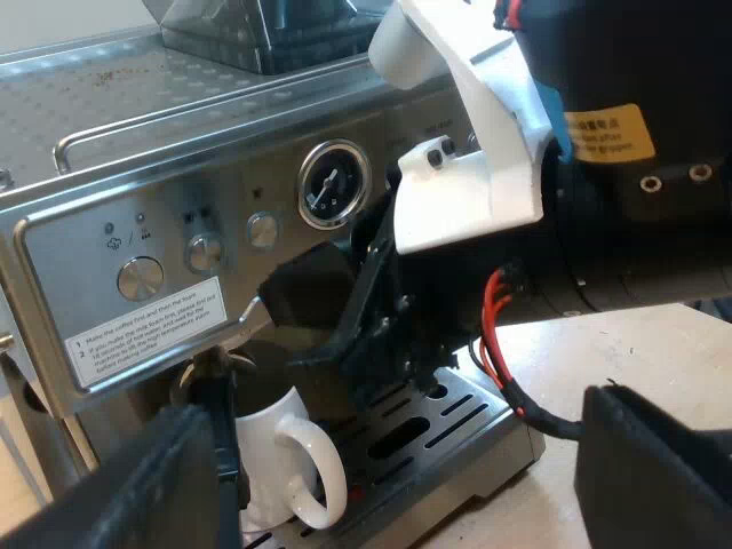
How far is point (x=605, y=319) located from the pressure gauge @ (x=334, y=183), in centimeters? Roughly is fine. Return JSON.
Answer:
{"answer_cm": 47}
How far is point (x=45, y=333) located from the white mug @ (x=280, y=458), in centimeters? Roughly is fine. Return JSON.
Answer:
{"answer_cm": 18}
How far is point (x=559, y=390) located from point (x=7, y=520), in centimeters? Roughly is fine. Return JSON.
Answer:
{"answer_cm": 47}
